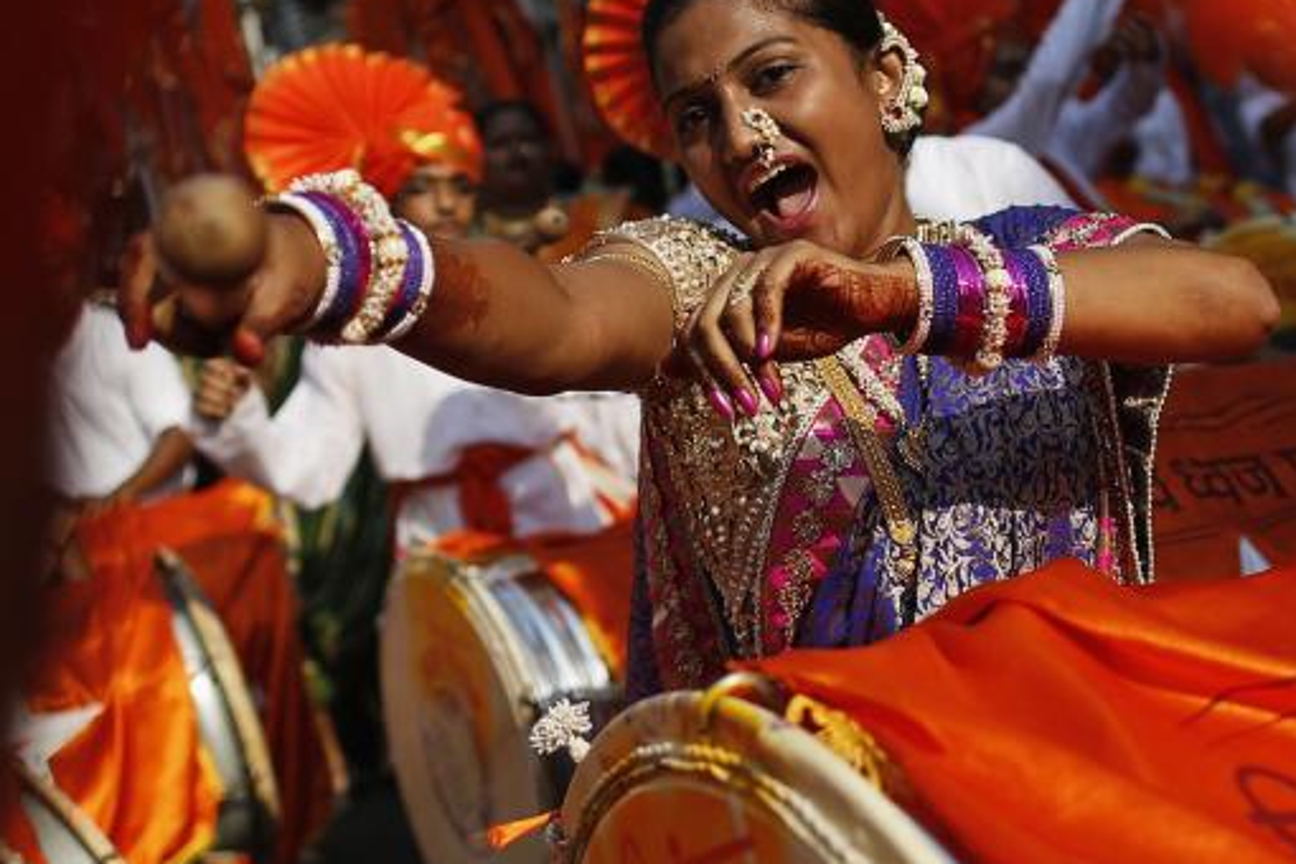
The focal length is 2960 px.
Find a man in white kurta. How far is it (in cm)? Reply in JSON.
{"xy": [433, 443], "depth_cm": 369.3}
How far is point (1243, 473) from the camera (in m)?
2.913
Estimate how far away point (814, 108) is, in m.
2.100
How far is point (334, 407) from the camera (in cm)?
390.8
